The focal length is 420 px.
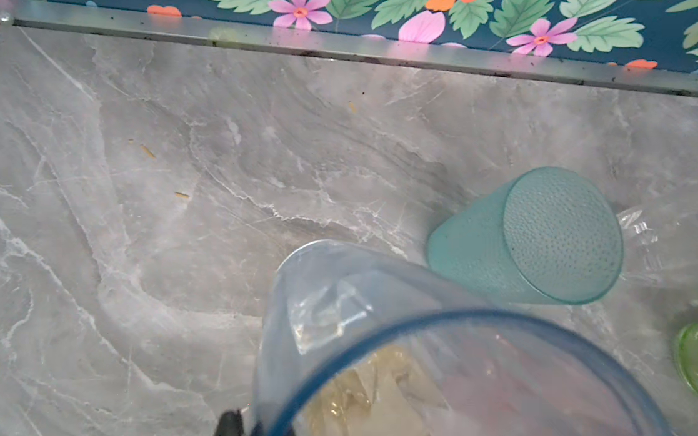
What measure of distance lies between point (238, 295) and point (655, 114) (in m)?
0.45

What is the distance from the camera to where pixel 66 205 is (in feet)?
0.99

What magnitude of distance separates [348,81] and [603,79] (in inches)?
11.44

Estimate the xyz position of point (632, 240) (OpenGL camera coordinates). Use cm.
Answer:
(25.2, -1.8, -45.4)

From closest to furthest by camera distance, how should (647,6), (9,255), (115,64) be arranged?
1. (9,255)
2. (115,64)
3. (647,6)

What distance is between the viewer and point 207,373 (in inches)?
12.32

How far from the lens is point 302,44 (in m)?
0.41

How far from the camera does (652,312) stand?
1.456 ft

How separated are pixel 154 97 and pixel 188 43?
2.91 inches

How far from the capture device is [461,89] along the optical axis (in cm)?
43.4

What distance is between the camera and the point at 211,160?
34.5 cm

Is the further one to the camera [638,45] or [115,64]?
[638,45]

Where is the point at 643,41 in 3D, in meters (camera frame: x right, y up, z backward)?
(0.285, 0.167, -0.487)

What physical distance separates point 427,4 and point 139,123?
0.28 m

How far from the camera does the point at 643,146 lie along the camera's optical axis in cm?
48.1

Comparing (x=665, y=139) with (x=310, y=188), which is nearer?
(x=310, y=188)

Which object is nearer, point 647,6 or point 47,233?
point 47,233

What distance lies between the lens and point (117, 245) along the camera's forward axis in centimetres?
30.8

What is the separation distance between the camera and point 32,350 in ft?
0.91

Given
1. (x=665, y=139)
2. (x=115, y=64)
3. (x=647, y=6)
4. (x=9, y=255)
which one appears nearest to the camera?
(x=9, y=255)

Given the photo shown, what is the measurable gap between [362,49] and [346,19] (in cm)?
3.4

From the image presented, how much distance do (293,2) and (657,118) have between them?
0.38 metres

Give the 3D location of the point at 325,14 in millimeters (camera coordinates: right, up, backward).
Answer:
(-25, 183, -399)
